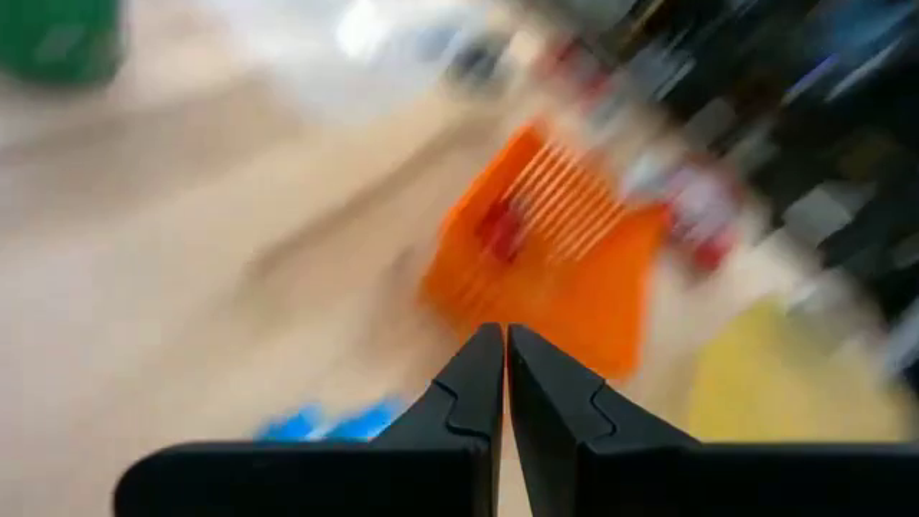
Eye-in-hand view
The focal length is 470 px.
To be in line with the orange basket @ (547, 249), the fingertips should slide 47 mm to the right.
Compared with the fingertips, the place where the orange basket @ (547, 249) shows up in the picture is higher.
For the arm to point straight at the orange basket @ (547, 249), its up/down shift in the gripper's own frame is 45 mm down.
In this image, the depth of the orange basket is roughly 320 mm.
